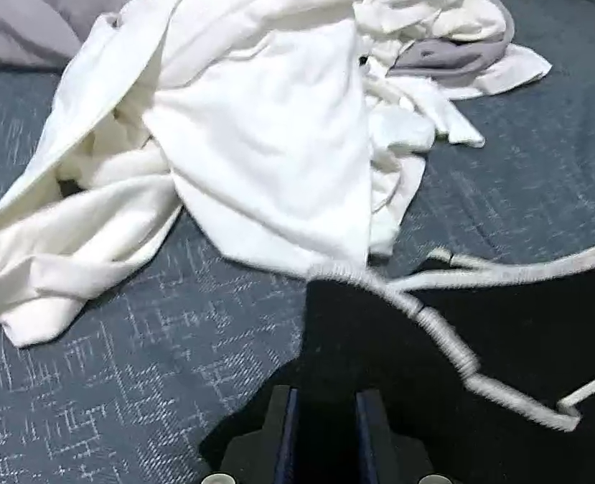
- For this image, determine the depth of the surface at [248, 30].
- 21.5 cm.
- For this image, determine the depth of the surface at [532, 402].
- 15.8 cm.
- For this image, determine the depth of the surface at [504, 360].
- 17.0 cm.
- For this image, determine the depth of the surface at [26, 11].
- 28.3 cm.
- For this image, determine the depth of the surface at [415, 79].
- 32.0 cm.
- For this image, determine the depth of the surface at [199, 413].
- 16.2 cm.
